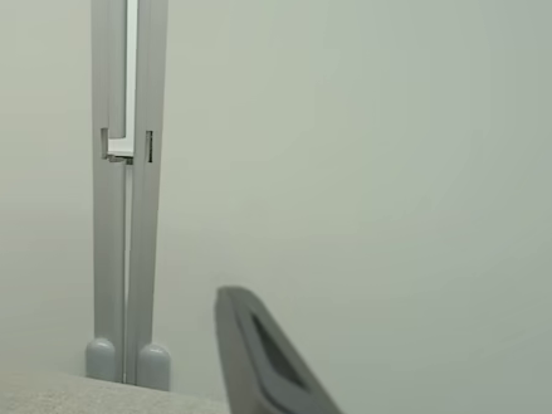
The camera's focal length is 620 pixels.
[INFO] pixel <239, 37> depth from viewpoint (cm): 65.7
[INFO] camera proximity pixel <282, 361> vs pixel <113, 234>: pixel <282, 361>
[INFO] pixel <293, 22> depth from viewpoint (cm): 65.4
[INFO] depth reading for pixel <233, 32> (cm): 65.6
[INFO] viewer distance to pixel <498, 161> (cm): 68.6
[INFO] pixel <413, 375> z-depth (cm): 74.4
